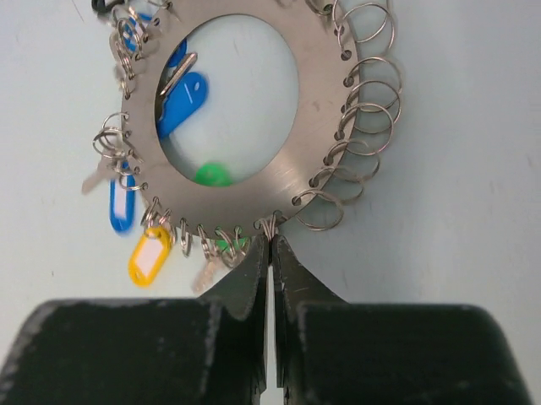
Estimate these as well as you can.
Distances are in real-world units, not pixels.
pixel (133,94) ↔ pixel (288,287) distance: 6.9 inches
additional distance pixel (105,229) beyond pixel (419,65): 4.0 inches
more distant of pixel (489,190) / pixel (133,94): pixel (133,94)
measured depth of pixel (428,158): 5.8 inches
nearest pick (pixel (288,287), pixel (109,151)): pixel (288,287)
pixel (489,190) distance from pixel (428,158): 1.1 inches
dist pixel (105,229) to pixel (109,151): 2.4 inches
